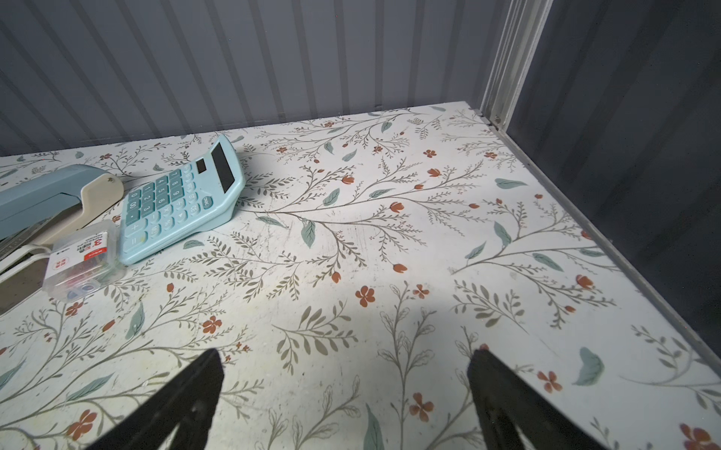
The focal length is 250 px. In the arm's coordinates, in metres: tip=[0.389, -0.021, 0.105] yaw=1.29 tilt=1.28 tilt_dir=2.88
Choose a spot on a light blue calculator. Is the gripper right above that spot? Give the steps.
Light blue calculator: at (186, 202)
Spot straight below the gripper: (359, 422)
Offset right in the image ~ -0.186 m
Offset up in the image ~ 0.179 m
Image right, in the arm's axes = (cos(yaw), sin(yaw)) = (cos(1.29), sin(1.29)) = (0.277, 0.961)
Image up, in the arm's axes = (-sin(yaw), cos(yaw)) = (-0.961, 0.277)
Move = offset right * image right + offset up * image up = -0.186 * (0.277, 0.961) + 0.179 * (-0.961, 0.277) = (-0.224, -0.129) m
New position = tip + move = (0.389, -0.021) + (-0.224, -0.129) = (0.165, -0.150) m
Distance to move = sqrt((-0.224)**2 + (-0.129)**2) = 0.258 m
Lined up (within 0.02 m)? 0.258 >= 0.02, so no
